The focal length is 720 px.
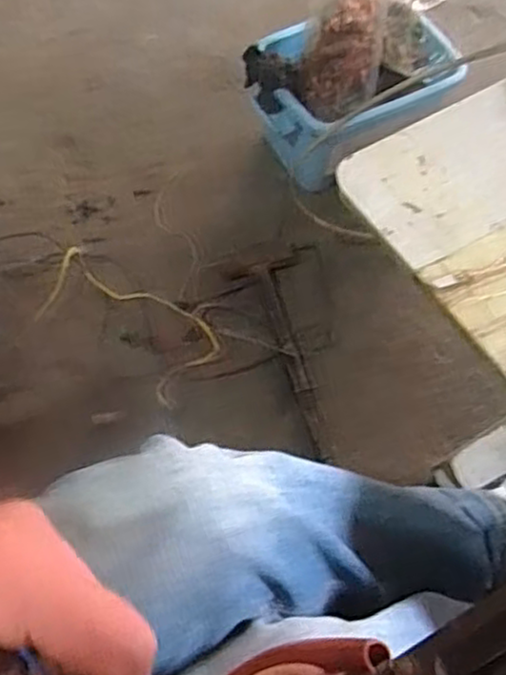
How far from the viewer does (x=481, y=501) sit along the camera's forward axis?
663 mm

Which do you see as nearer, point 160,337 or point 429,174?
point 429,174

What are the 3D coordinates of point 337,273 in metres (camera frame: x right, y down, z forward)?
(0.119, -0.090, 1.017)

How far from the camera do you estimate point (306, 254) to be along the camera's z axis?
1024 mm

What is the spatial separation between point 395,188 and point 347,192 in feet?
0.124

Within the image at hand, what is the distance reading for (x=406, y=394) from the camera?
0.927m

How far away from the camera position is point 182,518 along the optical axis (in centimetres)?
37.7

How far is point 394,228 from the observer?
52.4 centimetres

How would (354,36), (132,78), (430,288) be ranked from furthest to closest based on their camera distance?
(132,78), (354,36), (430,288)

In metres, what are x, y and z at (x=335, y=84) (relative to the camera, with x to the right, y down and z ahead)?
(0.108, -0.328, 0.948)

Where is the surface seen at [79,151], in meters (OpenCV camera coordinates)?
(-0.268, -0.287, 1.114)

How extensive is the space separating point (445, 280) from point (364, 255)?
1.728 feet

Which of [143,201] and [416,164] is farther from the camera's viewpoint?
[143,201]

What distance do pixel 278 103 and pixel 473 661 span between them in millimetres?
926

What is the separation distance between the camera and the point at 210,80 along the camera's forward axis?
119.7 cm

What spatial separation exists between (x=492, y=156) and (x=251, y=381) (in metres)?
0.460

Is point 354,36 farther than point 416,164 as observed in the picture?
Yes

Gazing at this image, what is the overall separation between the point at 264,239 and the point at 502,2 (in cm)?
72.4

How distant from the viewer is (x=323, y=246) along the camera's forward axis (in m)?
1.031

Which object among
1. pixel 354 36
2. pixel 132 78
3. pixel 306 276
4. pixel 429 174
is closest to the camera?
pixel 429 174

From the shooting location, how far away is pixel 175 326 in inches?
37.79

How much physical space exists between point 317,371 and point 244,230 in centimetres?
23.8

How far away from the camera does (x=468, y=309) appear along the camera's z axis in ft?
1.616
